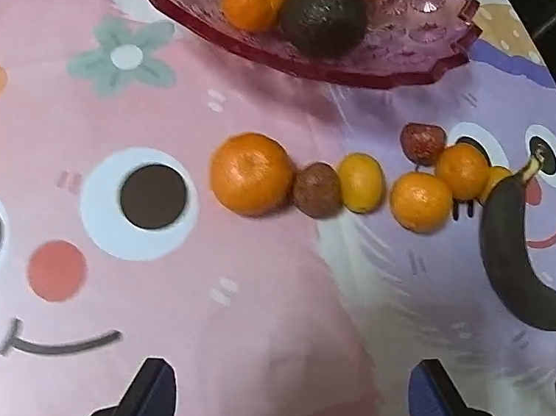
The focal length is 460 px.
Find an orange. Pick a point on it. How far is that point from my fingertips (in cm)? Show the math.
Where the fingertips would meet: at (286, 372), depth ~ 13.1 cm
Orange: at (250, 171), depth ~ 23.9 cm
Ahead = object depth - fingertip depth = 23.9 - 13.1 = 10.8 cm
Right of the fingertips ~ -1.9 cm
Down from the fingertips ~ -7.9 cm
Distance = sqrt(ahead**2 + right**2 + down**2) = sqrt(10.8**2 + (-1.9)**2 + (-7.9)**2) = 13.5 cm
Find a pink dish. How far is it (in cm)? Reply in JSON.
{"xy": [422, 31], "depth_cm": 30.4}
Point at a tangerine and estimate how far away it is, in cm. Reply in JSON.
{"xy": [422, 198], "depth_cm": 27.0}
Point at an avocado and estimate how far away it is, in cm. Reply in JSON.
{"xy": [324, 12], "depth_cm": 24.0}
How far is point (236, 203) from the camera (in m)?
0.246
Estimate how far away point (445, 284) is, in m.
0.299
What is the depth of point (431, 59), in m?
0.268
